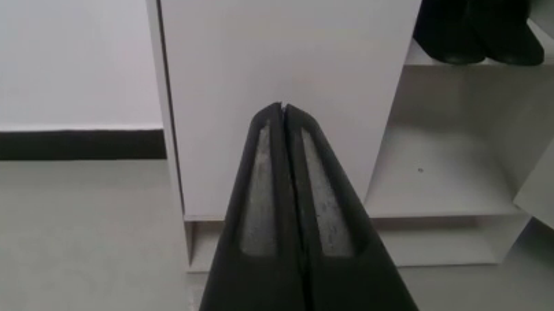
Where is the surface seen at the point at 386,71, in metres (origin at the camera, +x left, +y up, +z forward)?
(-0.110, 0.086, 0.465)

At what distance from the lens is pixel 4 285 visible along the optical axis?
659 millimetres

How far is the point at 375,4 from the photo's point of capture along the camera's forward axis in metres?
0.41

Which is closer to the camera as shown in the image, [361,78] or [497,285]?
[361,78]

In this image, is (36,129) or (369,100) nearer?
(369,100)

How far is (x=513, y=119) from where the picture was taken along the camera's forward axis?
2.242 feet

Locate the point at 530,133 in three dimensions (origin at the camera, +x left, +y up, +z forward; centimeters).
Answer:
(-34.9, 3.1, 64.4)

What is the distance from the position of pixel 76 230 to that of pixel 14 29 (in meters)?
0.34

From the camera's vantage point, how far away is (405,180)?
26.92 inches

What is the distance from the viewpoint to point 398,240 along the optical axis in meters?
0.75

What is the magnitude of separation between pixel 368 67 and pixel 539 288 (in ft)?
1.69

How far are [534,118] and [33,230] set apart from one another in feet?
2.57

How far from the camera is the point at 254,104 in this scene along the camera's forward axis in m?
0.47

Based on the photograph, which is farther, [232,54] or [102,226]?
[102,226]

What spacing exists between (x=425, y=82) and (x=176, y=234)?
51.2 cm

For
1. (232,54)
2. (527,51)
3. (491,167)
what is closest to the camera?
(232,54)

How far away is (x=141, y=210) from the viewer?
0.77 m

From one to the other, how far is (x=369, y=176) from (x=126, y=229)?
0.42m

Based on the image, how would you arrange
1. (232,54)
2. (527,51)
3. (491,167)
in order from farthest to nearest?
(491,167), (527,51), (232,54)

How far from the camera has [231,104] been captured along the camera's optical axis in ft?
1.52

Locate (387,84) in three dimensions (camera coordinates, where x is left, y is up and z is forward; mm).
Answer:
(-114, 75, 475)

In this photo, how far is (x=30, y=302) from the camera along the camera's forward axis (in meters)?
0.65

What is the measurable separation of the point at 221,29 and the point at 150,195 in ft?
1.53
